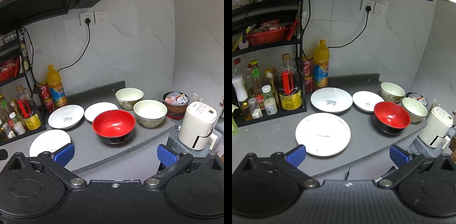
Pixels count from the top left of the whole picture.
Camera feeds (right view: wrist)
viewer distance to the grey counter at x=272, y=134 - 45.0 centimeters
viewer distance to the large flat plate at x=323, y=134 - 48.0 centimeters
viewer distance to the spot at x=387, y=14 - 61.3 centimeters
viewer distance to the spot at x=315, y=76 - 63.7 centimeters
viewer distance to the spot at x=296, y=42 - 39.7 centimeters
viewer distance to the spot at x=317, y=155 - 38.8 centimeters
